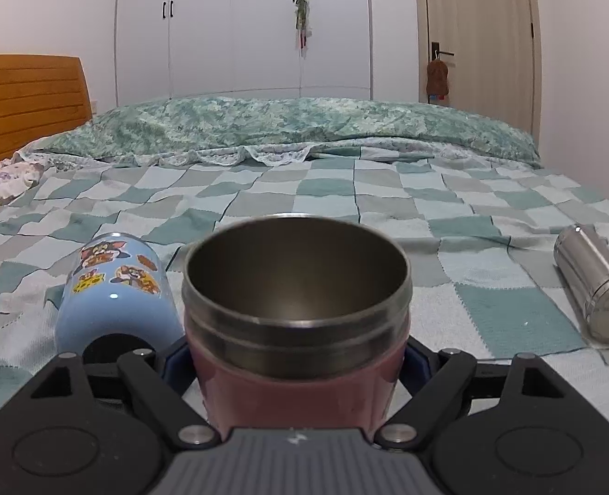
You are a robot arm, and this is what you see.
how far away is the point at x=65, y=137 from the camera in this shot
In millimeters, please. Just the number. 949
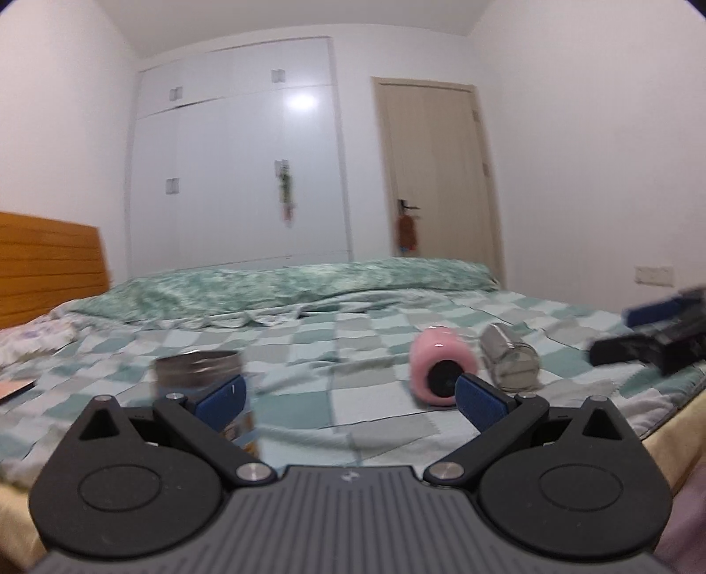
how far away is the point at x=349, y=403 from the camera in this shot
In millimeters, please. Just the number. 400
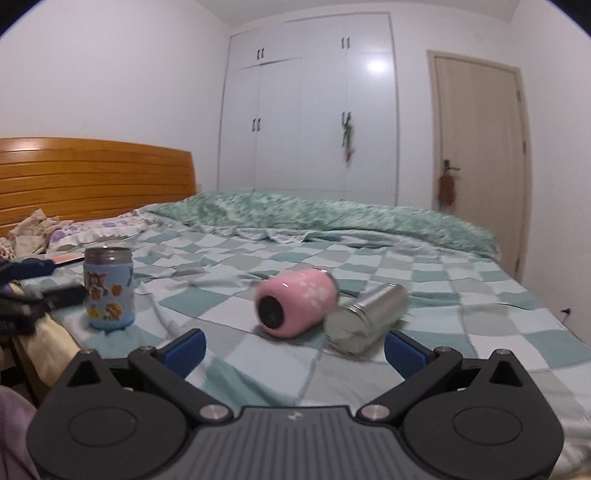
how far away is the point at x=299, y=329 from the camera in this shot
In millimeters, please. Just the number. 347
